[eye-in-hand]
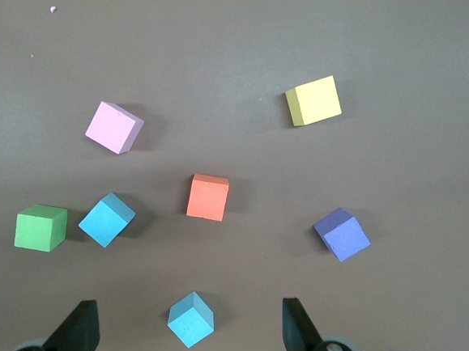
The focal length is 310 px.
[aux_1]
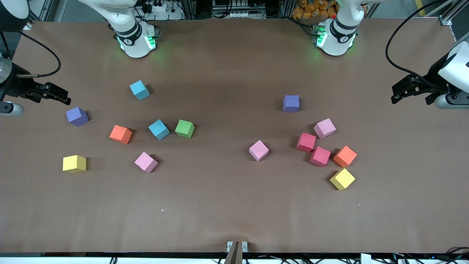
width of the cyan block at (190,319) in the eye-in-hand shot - 0.080 m
